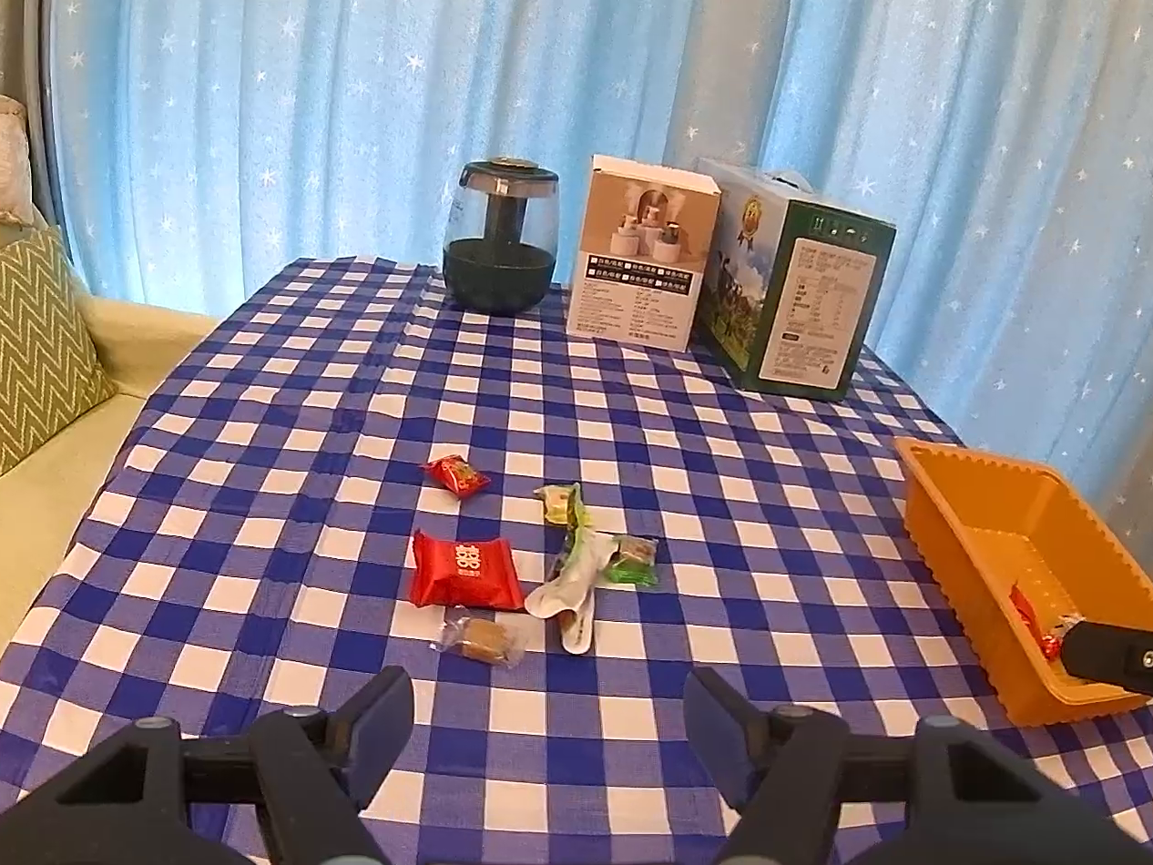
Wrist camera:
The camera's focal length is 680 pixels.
Someone wants to drag the small red candy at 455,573 to the green box at 794,272. Do they drag it right or left in the picture?
right
Measured from the camera, is the green box at 794,272 farther or closer than the small red candy?
farther
To get to the green box at 794,272, does the small red candy need to travel up or down in the frame?
up
Based on the photo, is the small red candy narrow enough to grip with fingers that open to 2cm?
no
